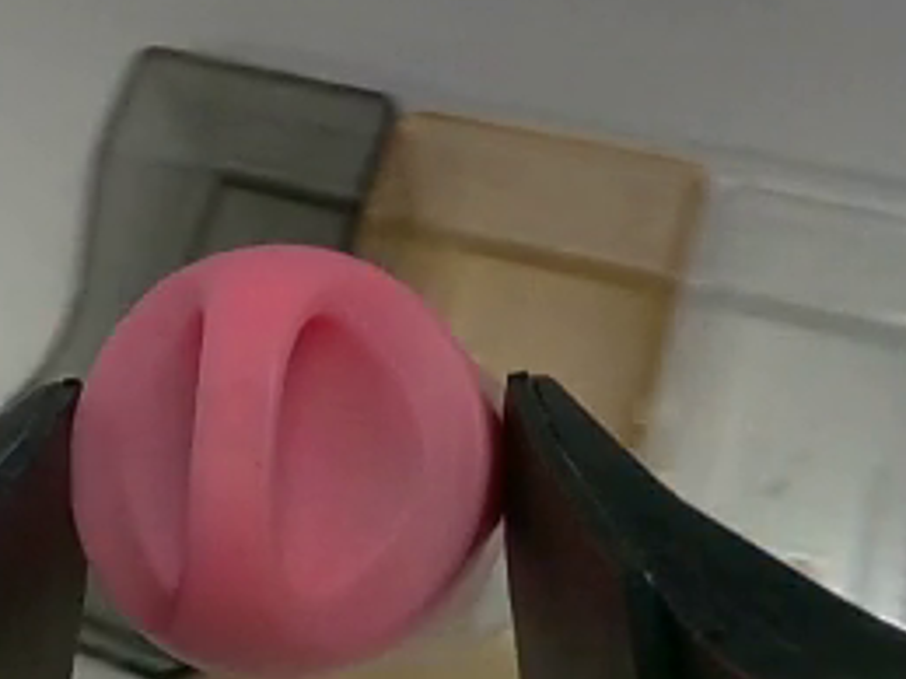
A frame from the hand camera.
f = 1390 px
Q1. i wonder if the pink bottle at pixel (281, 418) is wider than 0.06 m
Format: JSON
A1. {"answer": false}

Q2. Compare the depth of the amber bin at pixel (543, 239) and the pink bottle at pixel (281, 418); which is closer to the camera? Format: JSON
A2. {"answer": "pink bottle"}

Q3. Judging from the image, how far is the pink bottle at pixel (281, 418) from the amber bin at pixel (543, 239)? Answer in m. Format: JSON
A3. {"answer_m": 0.279}

